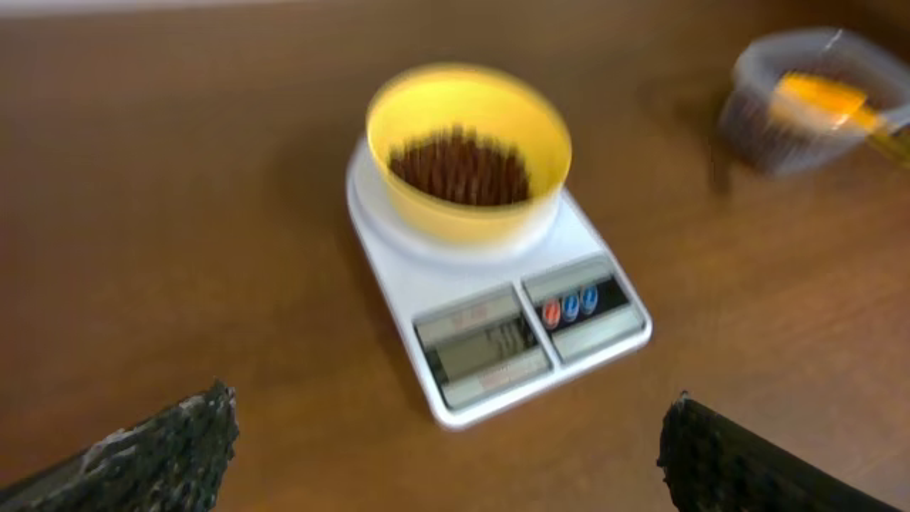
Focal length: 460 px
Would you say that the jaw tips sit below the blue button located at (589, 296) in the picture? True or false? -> true
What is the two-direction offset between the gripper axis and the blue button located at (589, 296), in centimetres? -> right: 8.6 centimetres; down: 8.1 centimetres
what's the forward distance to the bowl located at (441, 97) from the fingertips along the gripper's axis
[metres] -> around 0.252 metres
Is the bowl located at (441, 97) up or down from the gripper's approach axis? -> up
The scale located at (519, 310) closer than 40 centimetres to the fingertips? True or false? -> true
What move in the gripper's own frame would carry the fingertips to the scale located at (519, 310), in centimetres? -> right: 3.9 centimetres; down: 8.1 centimetres; forward: 16.7 centimetres
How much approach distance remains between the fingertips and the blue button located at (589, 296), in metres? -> around 0.184 metres
